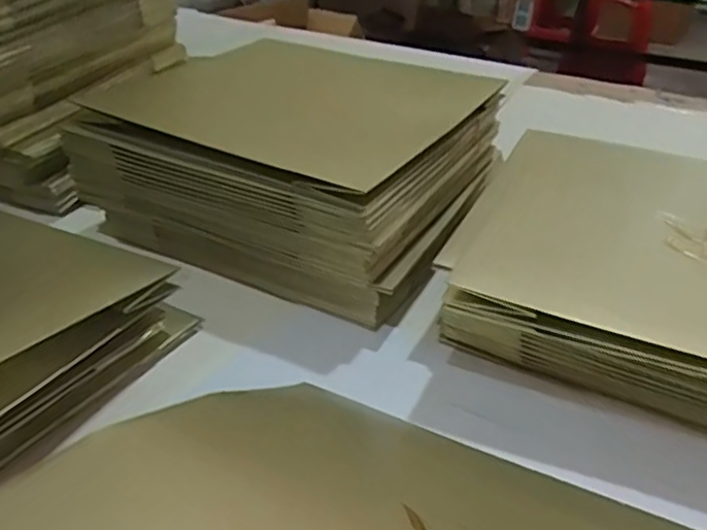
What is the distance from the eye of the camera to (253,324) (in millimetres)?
532

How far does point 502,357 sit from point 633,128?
68.2cm

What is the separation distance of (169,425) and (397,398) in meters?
0.198

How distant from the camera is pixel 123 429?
29.2 cm

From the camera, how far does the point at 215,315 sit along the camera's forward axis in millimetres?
547

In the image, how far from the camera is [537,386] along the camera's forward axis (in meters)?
0.496

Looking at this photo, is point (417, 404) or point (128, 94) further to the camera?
point (128, 94)

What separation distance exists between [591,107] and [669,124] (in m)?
0.118

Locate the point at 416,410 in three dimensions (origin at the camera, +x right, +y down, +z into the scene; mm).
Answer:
(44, 100, 460)

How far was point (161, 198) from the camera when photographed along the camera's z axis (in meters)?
0.607

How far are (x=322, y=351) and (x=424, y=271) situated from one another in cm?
12.7

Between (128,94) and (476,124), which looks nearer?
(476,124)

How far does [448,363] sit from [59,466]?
0.999ft

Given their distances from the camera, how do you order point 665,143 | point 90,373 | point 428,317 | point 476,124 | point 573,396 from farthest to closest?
point 665,143
point 476,124
point 428,317
point 573,396
point 90,373

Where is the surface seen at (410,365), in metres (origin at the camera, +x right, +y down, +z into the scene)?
(0.043, 0.076, 0.503)

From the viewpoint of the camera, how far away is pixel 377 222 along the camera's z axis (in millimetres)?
486

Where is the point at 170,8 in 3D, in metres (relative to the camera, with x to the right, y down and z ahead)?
(-0.230, -0.322, 0.840)

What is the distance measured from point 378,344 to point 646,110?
0.737m

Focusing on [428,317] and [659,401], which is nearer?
[659,401]

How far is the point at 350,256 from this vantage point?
19.46 inches

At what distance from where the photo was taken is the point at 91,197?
634mm

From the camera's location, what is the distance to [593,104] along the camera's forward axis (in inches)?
41.16

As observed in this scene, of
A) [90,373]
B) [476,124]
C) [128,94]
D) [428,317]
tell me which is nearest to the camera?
[90,373]
